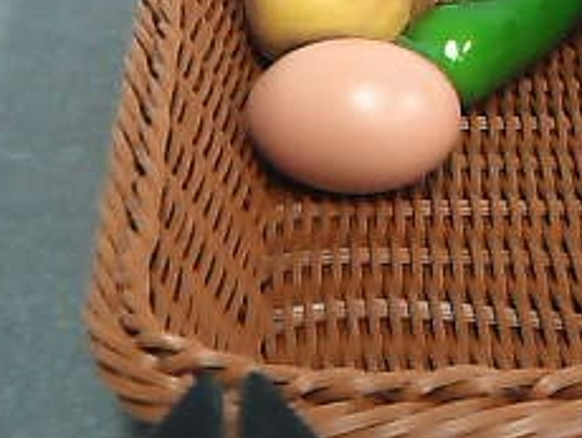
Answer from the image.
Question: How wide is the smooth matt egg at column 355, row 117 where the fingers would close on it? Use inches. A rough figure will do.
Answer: It's about 2 in across.

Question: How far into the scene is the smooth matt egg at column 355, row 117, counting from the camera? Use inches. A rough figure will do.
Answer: That's 12 in.

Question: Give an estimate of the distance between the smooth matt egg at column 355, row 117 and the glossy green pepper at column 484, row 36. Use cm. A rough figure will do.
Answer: I'd say 7 cm.

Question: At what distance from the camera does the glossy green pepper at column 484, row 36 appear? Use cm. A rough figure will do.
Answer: About 35 cm.

